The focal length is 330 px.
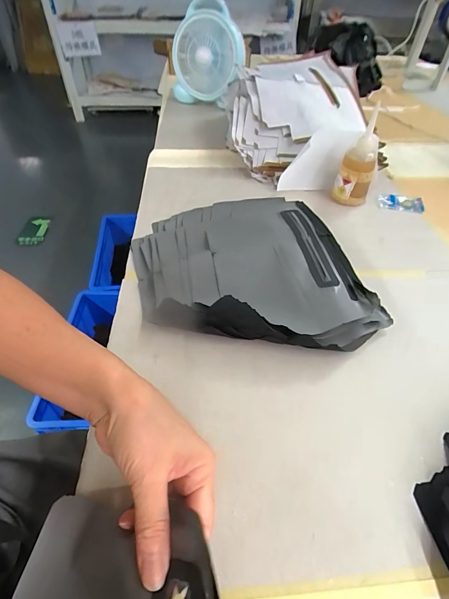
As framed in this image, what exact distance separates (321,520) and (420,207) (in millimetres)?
586

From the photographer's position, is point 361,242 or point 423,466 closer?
point 423,466

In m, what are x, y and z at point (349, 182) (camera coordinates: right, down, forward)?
(0.231, -0.217, 0.607)

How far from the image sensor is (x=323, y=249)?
446 millimetres

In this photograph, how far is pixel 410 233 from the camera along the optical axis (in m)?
0.564

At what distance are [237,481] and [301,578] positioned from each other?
8.0 centimetres

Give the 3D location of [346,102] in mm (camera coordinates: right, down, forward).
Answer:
(263, -424, 707)

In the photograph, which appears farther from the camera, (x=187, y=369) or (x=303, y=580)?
(x=187, y=369)

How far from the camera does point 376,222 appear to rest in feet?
1.959

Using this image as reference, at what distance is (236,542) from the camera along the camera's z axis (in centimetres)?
26.2

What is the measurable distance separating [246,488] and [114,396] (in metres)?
0.149

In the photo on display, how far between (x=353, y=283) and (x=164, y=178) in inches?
18.73

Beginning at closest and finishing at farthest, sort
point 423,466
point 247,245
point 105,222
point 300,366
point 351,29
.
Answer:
point 423,466
point 300,366
point 247,245
point 351,29
point 105,222

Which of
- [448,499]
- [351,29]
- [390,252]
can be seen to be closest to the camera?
[448,499]

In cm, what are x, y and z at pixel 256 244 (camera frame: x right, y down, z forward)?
(4.4, -7.6, 45.5)

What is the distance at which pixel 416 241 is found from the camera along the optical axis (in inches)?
21.75

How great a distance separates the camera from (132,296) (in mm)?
446

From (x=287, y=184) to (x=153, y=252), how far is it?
33.7 centimetres

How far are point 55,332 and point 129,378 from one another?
7.4cm

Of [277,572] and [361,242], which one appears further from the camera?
[361,242]

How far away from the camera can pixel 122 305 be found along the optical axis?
1.417ft

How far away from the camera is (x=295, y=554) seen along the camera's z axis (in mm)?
256

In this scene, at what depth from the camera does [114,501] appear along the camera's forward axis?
27.2cm
